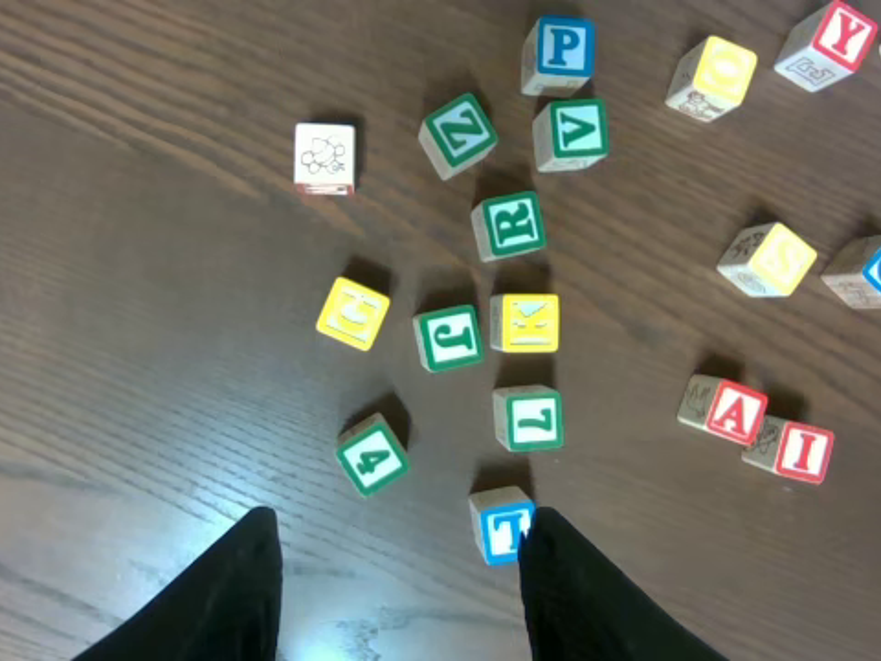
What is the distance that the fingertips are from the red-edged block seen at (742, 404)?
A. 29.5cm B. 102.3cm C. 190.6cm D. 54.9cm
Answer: A.
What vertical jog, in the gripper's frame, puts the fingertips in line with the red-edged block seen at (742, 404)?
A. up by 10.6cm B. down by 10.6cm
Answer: B.
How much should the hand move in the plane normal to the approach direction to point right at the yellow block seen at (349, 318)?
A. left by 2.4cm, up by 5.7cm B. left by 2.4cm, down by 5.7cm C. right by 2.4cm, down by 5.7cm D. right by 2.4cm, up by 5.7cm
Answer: B.
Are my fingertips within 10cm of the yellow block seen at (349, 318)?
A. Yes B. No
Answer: B.
